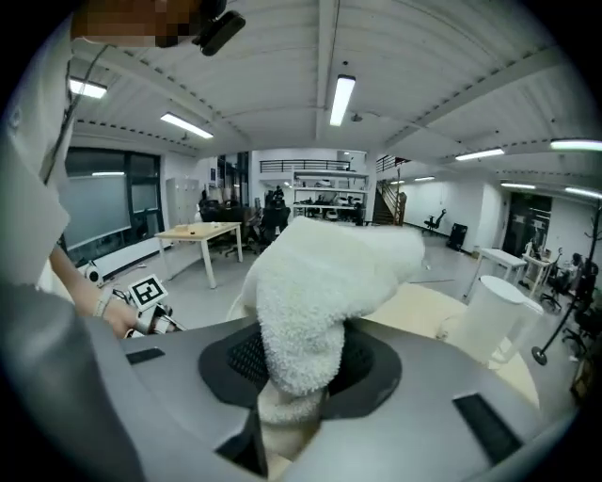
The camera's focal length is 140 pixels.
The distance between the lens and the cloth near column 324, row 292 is 7.5 centimeters.
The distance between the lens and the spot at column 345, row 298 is 7.3 centimeters.
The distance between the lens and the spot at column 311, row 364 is 6.5 centimeters.
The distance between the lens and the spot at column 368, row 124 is 221.3 centimeters.
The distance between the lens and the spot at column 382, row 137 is 260.7 centimeters.
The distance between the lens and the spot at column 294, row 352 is 6.6 centimeters.
